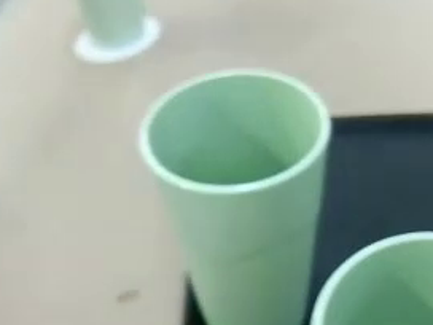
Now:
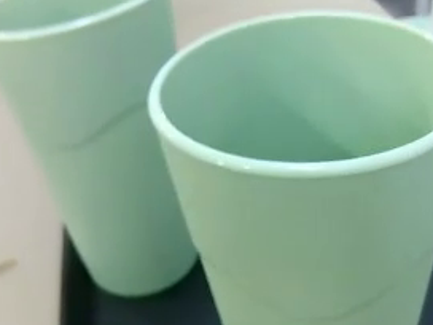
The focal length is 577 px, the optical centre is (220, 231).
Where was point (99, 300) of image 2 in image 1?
out of view
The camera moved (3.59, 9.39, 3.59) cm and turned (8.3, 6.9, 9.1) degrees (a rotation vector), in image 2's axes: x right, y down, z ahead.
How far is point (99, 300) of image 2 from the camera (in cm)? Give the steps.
Same point in image 1: out of view, so can't triangulate
Depth ≈ 31.7 cm
